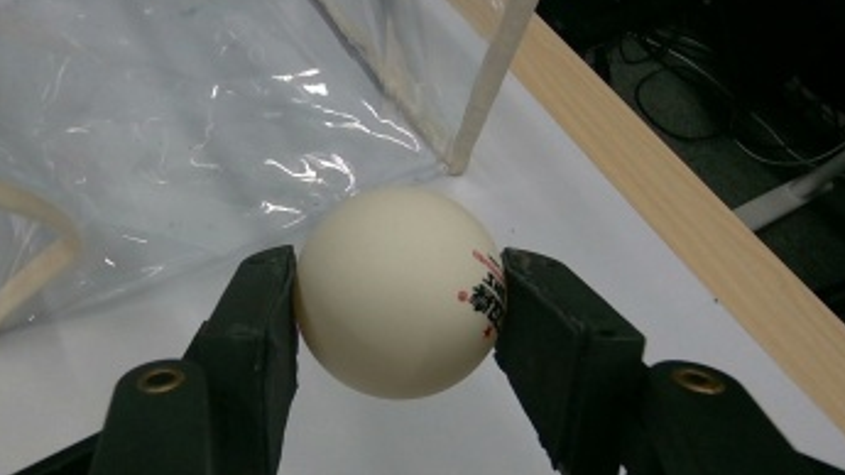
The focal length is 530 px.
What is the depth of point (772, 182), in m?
1.356
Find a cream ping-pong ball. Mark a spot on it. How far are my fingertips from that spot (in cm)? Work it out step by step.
Where the fingertips would meet: at (396, 290), depth ≈ 11.2 cm
Cream ping-pong ball: at (400, 292), depth ≈ 7.9 cm
Forward = object depth - fingertip depth = 7.9 - 11.2 = -3.3 cm
Right of the fingertips ≈ -0.2 cm
Down from the fingertips ≈ -0.2 cm
Total distance = sqrt(forward^2 + right^2 + down^2) = sqrt((-3.3)^2 + (-0.2)^2 + (-0.2)^2) = 3.3 cm
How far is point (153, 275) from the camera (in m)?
0.233
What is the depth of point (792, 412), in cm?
26.2
